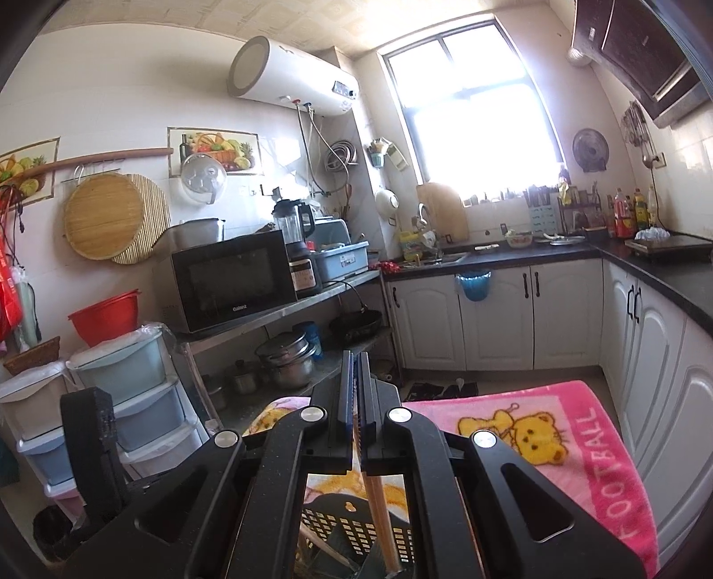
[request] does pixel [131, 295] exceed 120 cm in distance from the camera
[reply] no
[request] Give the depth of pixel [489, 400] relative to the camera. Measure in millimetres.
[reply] Around 515 mm.
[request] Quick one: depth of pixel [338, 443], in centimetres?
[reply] Depth: 7.3 cm.
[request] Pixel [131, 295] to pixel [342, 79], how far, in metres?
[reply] It comes to 1.759 m.
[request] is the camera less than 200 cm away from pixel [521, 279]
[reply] yes
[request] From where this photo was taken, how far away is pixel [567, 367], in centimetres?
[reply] I'd estimate 111.4 cm.
